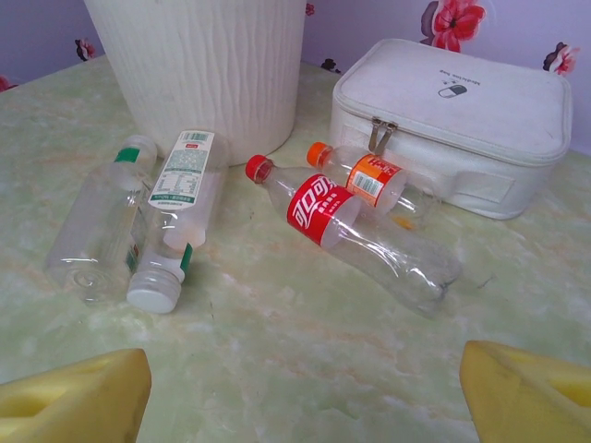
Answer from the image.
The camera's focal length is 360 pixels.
Query: Pushing the white-capped bottle @ (93, 257) from its right side in the image, would it travel toward the edge or the middle of the photo?
Result: the edge
Query: Which direction in the picture, right or left, would the white-capped bottle @ (93, 257) travel if it were pushed directly away from the gripper?
Result: left
